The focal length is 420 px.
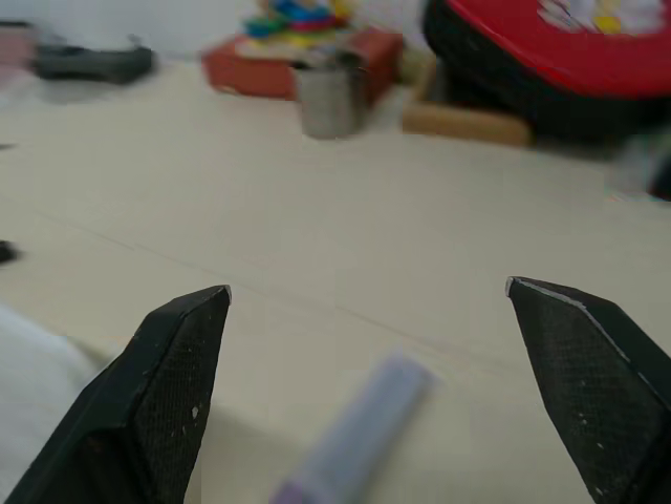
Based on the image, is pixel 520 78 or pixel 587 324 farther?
pixel 520 78

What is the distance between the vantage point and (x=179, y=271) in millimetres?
290

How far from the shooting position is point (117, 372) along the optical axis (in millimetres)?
64

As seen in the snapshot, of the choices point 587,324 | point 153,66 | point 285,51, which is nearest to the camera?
point 587,324

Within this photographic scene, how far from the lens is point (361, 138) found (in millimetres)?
416

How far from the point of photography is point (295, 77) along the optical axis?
0.406 meters

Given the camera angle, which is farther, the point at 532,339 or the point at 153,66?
the point at 153,66

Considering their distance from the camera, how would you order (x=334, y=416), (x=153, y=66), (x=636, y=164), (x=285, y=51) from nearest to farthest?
1. (x=334, y=416)
2. (x=636, y=164)
3. (x=285, y=51)
4. (x=153, y=66)

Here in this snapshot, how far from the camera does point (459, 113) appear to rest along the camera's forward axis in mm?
386

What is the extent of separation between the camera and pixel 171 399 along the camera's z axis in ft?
0.223

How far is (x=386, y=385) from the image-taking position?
0.679 feet

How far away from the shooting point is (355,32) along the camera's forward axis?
0.488m

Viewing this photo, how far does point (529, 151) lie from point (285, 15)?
317 millimetres

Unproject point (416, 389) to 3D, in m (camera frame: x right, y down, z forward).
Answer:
(0.043, 0.067, 0.204)

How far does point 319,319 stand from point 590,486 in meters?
0.184

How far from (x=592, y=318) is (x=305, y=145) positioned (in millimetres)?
371

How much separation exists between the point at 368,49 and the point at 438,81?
89 mm

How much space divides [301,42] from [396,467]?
1.475 feet

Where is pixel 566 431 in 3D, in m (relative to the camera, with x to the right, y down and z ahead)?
(0.045, 0.034, 0.078)

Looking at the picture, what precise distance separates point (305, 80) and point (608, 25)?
256mm

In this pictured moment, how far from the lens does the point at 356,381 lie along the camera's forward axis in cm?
21.1

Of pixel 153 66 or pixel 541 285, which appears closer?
pixel 541 285

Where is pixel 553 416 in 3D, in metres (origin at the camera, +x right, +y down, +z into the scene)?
(0.045, 0.033, 0.083)
